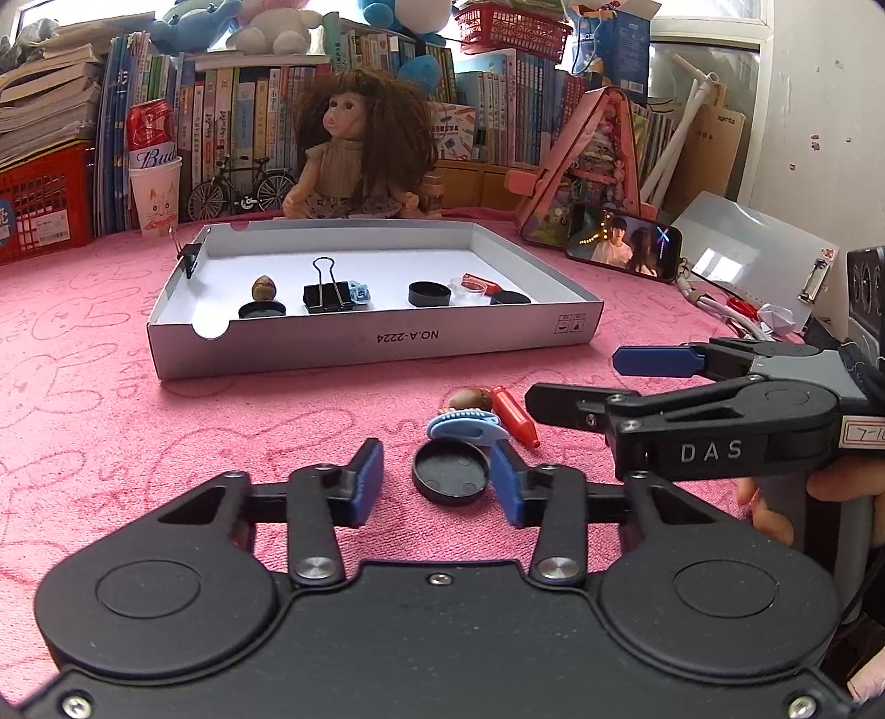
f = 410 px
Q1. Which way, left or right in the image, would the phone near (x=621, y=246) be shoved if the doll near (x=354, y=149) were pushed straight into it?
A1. right

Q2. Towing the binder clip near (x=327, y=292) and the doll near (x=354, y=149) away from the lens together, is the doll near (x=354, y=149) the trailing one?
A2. no

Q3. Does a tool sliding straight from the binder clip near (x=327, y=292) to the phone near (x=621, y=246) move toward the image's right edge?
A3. yes

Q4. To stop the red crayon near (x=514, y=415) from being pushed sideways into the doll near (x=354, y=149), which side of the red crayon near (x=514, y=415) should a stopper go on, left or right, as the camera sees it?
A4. left

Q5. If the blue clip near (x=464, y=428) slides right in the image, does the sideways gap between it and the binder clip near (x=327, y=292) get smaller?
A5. no

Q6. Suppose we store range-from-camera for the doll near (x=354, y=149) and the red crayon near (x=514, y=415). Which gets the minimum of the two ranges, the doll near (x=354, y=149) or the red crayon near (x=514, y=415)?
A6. the red crayon

